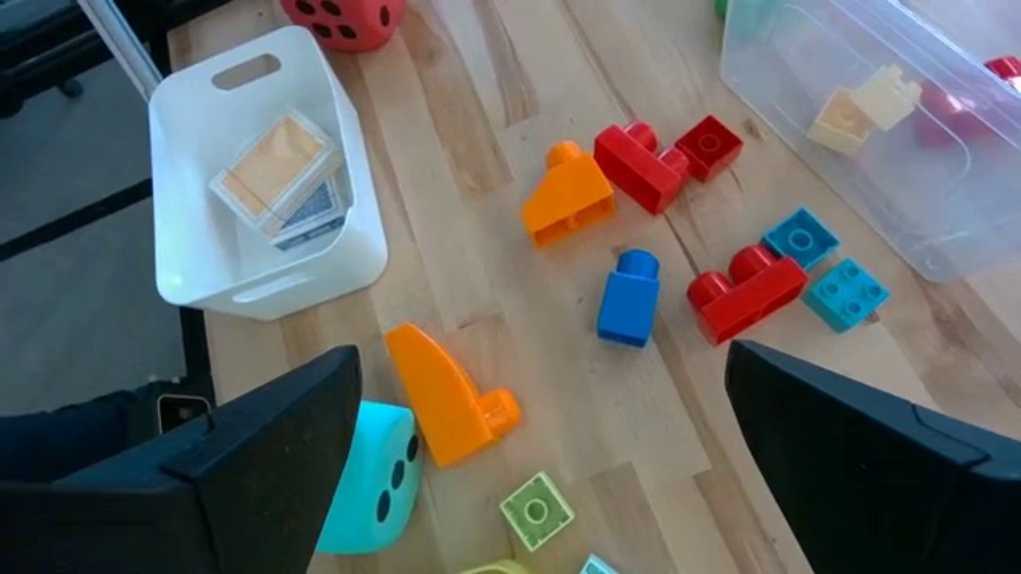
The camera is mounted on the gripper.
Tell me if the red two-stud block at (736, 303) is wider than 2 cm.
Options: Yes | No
Yes
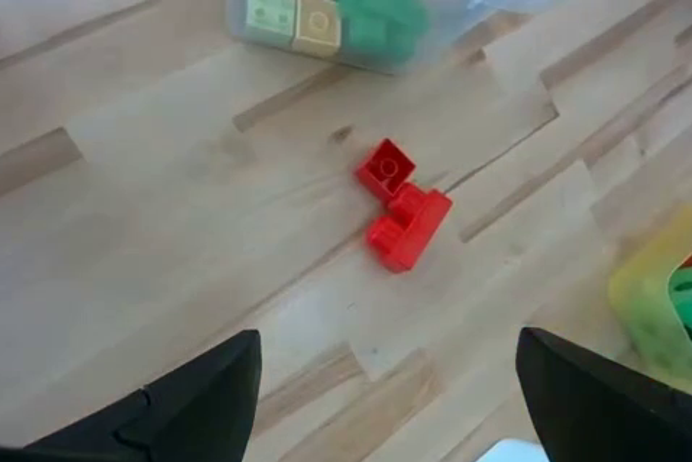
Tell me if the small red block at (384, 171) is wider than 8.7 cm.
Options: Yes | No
No
